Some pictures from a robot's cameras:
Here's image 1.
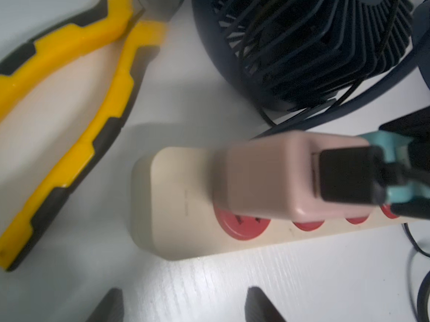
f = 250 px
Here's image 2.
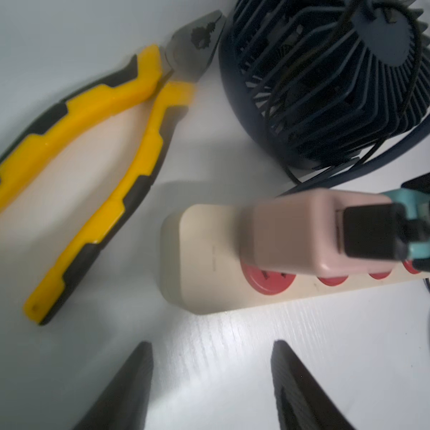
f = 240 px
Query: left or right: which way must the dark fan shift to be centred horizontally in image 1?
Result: left
